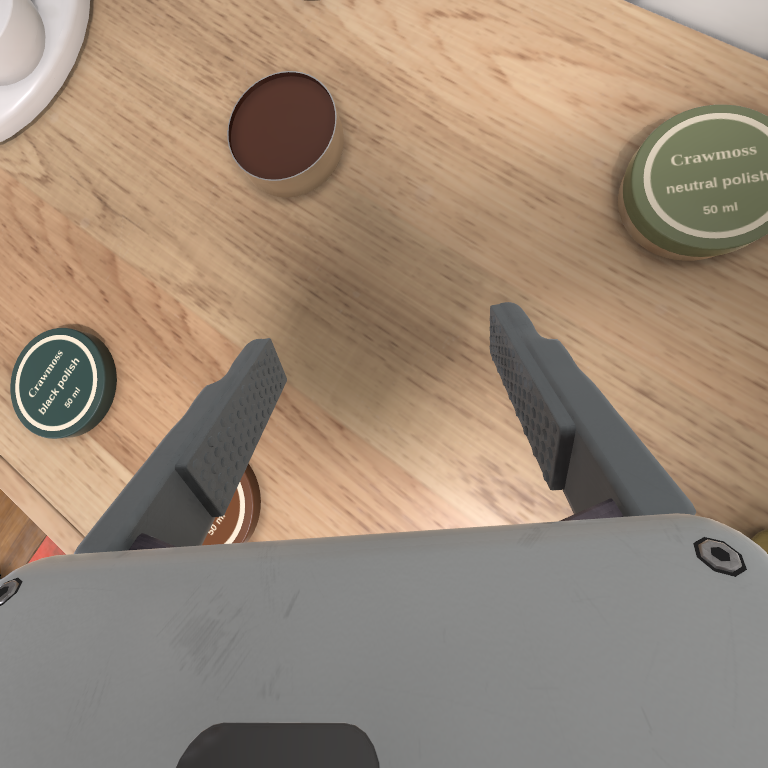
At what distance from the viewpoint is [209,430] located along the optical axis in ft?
0.317

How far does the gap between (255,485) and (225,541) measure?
0.035 metres

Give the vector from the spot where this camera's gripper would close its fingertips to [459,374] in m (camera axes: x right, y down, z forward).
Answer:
(0.045, 0.012, 0.052)

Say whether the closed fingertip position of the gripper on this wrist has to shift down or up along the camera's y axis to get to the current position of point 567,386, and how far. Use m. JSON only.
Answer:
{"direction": "down", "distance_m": 0.018}

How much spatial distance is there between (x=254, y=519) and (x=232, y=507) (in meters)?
0.015

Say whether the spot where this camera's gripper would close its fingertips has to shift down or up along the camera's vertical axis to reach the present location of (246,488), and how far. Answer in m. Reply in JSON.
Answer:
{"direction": "down", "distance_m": 0.079}

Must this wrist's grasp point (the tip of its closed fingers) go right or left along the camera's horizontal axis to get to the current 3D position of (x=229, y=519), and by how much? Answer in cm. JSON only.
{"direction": "left", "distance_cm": 9.0}

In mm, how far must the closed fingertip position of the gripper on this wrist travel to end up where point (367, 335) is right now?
63

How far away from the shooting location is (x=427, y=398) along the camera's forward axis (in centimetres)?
19.9

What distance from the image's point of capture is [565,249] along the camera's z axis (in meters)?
0.193

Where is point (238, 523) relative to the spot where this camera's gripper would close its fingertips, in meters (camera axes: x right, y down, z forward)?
(-0.084, 0.100, 0.055)

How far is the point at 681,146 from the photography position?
17.0 cm

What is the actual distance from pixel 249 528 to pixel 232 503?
18 millimetres

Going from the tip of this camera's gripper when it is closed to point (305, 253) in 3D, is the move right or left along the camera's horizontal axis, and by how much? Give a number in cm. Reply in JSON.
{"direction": "left", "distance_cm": 4.8}

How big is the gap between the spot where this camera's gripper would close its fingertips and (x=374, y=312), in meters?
0.067

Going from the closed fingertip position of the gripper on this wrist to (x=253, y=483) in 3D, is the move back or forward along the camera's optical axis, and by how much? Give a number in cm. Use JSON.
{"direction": "forward", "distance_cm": 6.0}

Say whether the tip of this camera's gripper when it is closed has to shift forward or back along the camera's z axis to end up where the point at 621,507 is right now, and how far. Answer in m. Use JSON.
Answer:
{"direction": "back", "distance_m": 0.086}

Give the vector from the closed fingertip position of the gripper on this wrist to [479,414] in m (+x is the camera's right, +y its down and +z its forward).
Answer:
(0.055, 0.035, 0.048)

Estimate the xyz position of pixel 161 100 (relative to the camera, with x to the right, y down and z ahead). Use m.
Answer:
(-0.157, -0.201, 0.242)

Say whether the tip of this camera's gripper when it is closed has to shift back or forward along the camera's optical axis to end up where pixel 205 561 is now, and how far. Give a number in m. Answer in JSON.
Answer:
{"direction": "back", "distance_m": 0.096}
